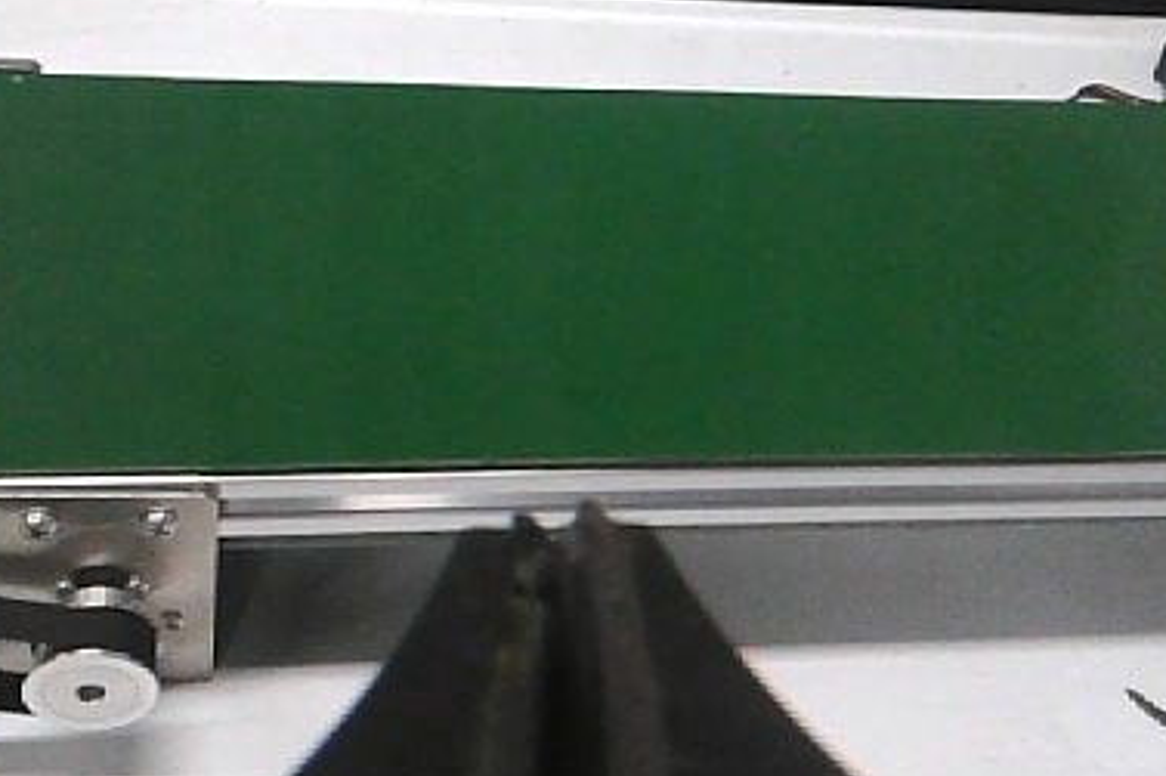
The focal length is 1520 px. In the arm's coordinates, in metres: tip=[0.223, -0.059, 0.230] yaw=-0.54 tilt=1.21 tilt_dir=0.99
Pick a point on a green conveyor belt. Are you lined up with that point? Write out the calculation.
Green conveyor belt: at (583, 270)
Spot straight below the gripper: below the image
Gap right in the image ≈ 0.033 m
Gap up in the image ≈ 0.239 m
Image right, in the arm's axes = (cos(yaw), sin(yaw)) = (cos(-0.54), sin(-0.54)) = (0.858, -0.514)
Image up, in the arm's axes = (-sin(yaw), cos(yaw)) = (0.514, 0.858)
Move = gap right * image right + gap up * image up = 0.033 * (0.858, -0.514) + 0.239 * (0.514, 0.858) = (0.151, 0.188) m
Goal = tip + move = (0.223, -0.059) + (0.151, 0.188) = (0.374, 0.129) m
Distance to move = sqrt(0.151^2 + 0.188^2) = 0.241 m
Lined up (within 0.02 m)? 0.241 >= 0.02, so no
